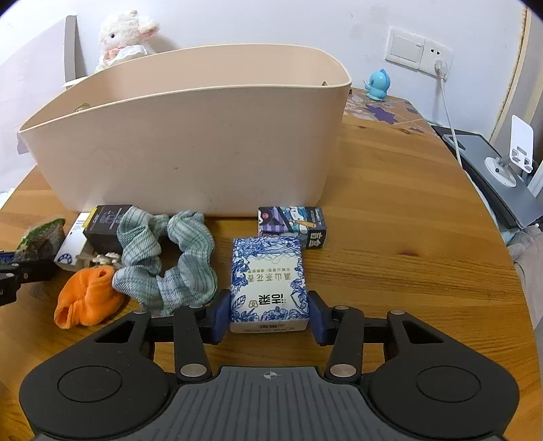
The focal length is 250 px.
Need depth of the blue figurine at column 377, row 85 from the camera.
16.0 inches

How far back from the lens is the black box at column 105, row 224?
6.5 inches

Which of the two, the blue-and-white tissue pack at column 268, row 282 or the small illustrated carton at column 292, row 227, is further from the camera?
The small illustrated carton

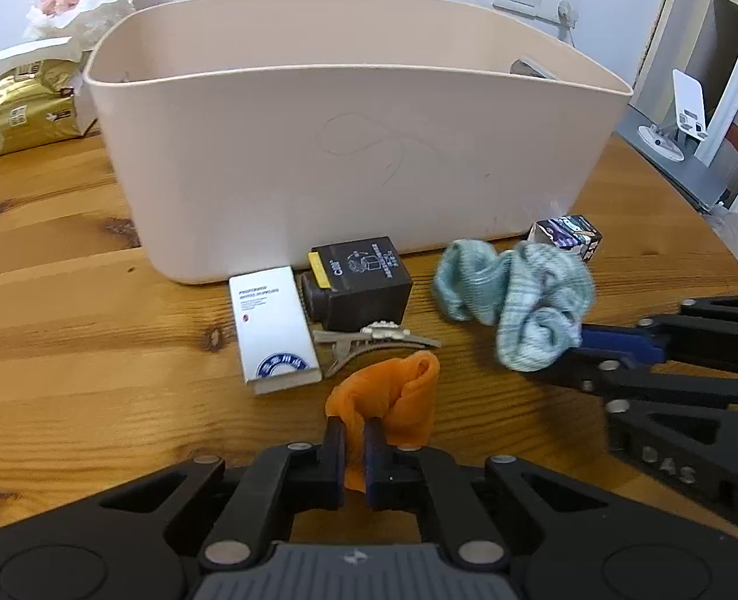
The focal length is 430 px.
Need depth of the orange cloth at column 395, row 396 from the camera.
6.0 inches

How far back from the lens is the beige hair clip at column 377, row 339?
7.7 inches

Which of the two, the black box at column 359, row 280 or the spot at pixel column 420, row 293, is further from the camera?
The spot at pixel column 420, row 293

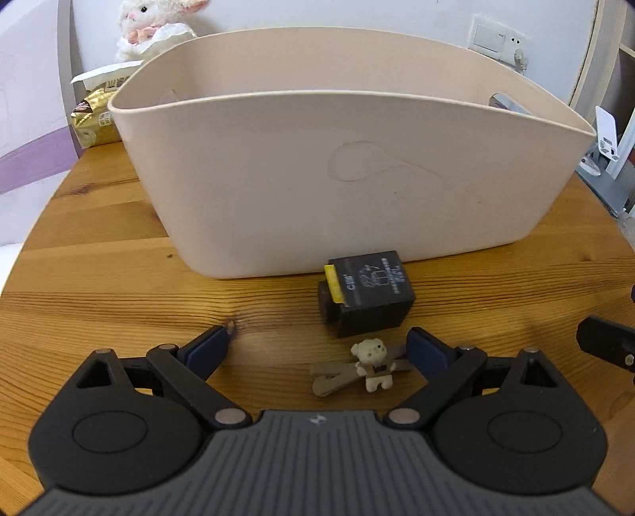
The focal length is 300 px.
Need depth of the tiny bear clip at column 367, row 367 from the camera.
5.4 inches

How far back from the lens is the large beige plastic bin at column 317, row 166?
4.1 inches

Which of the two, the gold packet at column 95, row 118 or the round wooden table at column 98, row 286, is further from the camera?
The gold packet

